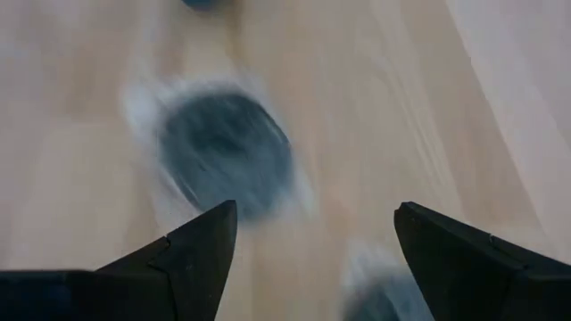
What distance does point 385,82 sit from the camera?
223 mm

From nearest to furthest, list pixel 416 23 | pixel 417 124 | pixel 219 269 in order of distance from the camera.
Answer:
1. pixel 219 269
2. pixel 417 124
3. pixel 416 23

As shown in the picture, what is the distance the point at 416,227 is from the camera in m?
0.091

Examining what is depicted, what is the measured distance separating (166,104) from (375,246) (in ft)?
0.555

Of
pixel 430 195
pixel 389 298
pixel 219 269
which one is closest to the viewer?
pixel 219 269

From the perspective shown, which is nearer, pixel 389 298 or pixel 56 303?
pixel 56 303

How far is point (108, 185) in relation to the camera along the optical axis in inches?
7.14

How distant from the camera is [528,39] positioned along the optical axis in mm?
247

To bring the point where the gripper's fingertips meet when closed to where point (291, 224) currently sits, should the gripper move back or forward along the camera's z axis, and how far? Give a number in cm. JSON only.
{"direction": "forward", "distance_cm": 6.9}

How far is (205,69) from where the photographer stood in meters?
0.219

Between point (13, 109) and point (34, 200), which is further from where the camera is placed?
point (13, 109)

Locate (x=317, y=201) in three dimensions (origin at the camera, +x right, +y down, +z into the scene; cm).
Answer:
(1.9, 2.5, 18.4)

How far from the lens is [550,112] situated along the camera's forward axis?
0.720 feet

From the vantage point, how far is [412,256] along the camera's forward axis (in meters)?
0.094

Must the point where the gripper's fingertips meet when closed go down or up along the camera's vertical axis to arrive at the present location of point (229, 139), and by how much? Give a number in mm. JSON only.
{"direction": "up", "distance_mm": 34}

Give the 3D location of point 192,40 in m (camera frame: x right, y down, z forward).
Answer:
(-0.075, -0.097, 0.230)

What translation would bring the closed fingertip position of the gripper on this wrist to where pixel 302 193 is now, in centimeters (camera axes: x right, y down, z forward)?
(0.0, 0.1, 7.6)

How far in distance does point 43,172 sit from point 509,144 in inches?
12.51

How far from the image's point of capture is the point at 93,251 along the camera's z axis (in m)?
0.166

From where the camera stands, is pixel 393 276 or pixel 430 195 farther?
pixel 430 195

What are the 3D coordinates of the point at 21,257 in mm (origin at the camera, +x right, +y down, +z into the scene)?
(-151, 54, 163)

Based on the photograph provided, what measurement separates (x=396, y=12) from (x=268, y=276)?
0.240m

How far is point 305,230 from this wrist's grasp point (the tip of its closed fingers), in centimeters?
7.1

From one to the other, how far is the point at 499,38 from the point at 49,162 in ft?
1.172

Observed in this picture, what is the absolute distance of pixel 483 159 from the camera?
20.2 centimetres

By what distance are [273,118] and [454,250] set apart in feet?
0.498

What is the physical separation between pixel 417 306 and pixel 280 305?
0.076 metres
